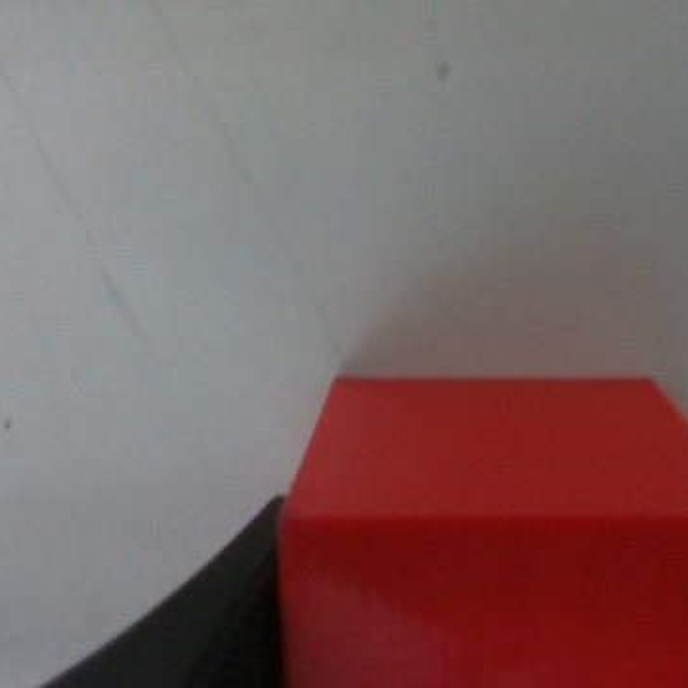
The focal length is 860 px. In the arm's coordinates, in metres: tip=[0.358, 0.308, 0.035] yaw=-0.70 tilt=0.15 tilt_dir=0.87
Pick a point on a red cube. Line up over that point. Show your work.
Red cube: pixel (520, 507)
Going straight down, the gripper lands at: (501, 572)
Offset right in the image ≈ 0.001 m
Offset up in the image ≈ 0.018 m
Image right, in the arm's axes = (cos(yaw), sin(yaw)) = (cos(-0.70), sin(-0.70)) = (0.765, -0.644)
Image up, in the arm's axes = (-sin(yaw), cos(yaw)) = (0.644, 0.765)
Move = offset right × image right + offset up × image up = 0.001 × (0.765, -0.644) + 0.018 × (0.644, 0.765) = (0.012, 0.013) m
New position = tip + move = (0.358, 0.308) + (0.012, 0.013) = (0.370, 0.321) m
Length of the move = √(0.012² + 0.013²) = 0.018 m
Lined up before moving (within 0.02 m)? 0.018 < 0.02, so yes
